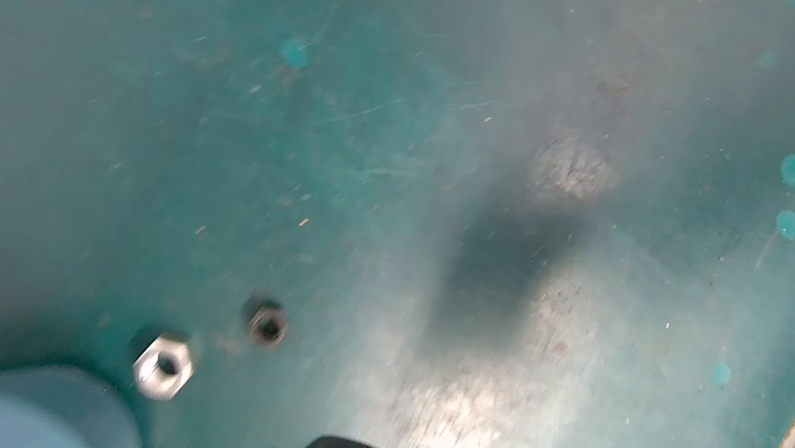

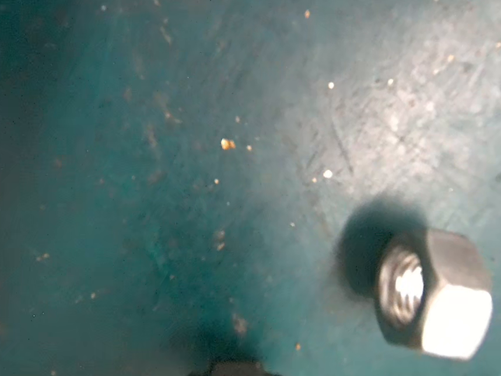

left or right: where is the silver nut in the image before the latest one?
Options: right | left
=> left
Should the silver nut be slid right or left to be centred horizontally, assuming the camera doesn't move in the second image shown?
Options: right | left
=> left
